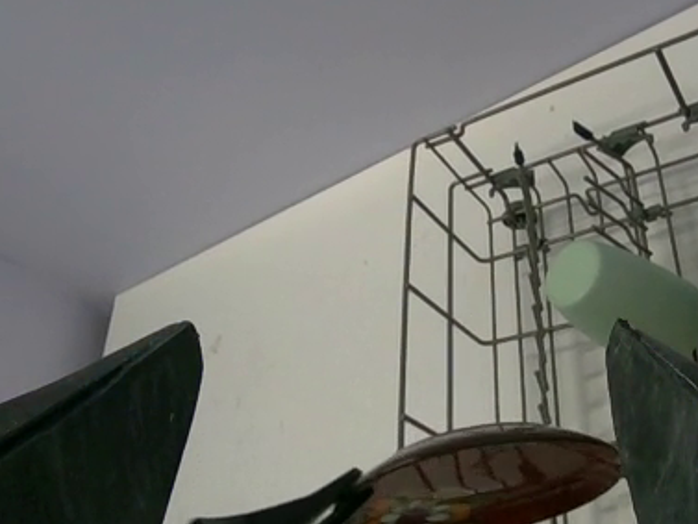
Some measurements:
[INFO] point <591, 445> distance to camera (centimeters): 34.8
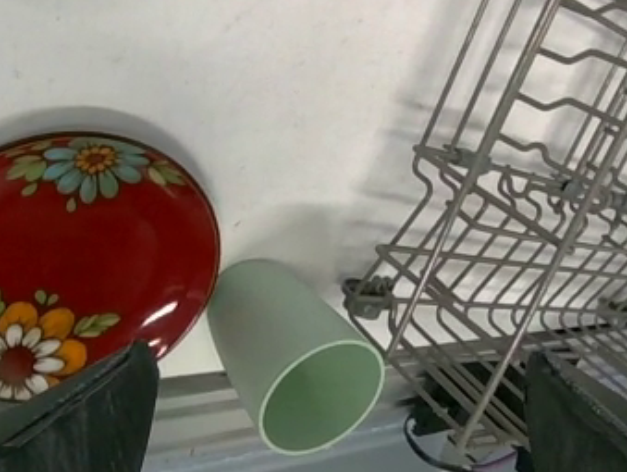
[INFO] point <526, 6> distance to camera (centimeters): 45.7
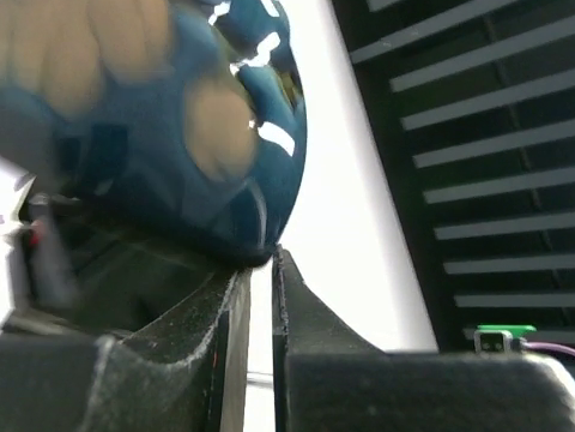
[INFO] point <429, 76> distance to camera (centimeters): 160.8
